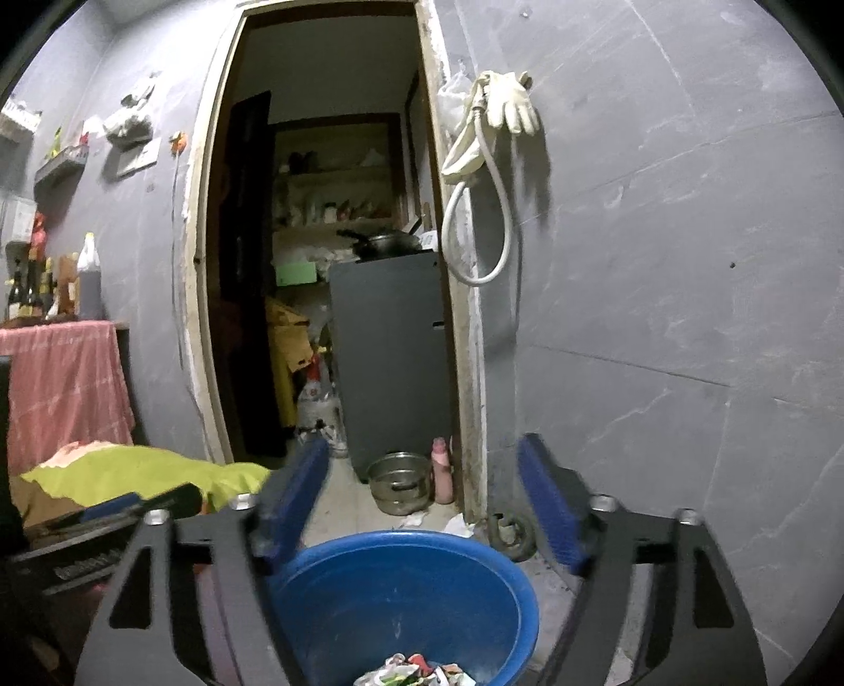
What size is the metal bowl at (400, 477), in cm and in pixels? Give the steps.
Real size ≈ 21.2 cm
Edge pixels: (369, 487), (432, 480)
Size in the image = √((432 − 369)² + (487 − 480)²) = 63 px
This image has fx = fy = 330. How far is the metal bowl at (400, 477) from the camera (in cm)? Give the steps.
Distance = focal length × real size ÷ size in the image = 330 × 21.2 ÷ 63 = 111.0 cm
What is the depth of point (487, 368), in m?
0.839
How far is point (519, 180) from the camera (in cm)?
67.5
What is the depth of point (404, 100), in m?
1.720
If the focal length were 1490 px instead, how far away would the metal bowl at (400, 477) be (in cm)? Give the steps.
Distance = focal length × real size ÷ size in the image = 1490 × 21.2 ÷ 63 = 501.4 cm
